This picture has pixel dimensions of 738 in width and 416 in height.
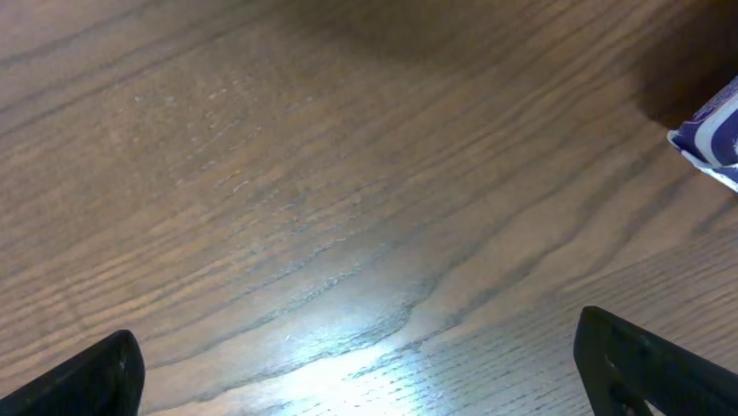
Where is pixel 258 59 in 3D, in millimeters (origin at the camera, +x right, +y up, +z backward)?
(-57, 76, -215)

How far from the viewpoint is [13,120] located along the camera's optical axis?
0.220 metres

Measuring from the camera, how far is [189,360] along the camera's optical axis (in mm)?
233

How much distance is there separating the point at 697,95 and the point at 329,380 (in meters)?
0.234

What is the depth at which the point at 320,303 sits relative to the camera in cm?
22.9

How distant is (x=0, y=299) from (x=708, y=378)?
0.307 meters

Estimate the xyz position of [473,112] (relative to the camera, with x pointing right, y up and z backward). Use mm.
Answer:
(52, 48, -217)

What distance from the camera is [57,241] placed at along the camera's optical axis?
227 millimetres

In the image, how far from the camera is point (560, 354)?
0.230 meters

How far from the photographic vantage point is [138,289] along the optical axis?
0.751 ft

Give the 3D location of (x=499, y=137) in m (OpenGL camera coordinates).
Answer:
(0.065, 0.035, -0.218)

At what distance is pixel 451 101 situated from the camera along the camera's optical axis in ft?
0.710

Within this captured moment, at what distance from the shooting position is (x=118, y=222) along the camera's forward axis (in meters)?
0.225

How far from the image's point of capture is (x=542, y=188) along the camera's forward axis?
0.221 metres

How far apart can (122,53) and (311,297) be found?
161mm

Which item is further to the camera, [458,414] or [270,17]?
[458,414]

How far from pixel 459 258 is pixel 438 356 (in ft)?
0.177

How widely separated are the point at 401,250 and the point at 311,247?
0.047m

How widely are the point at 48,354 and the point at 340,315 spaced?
0.169m
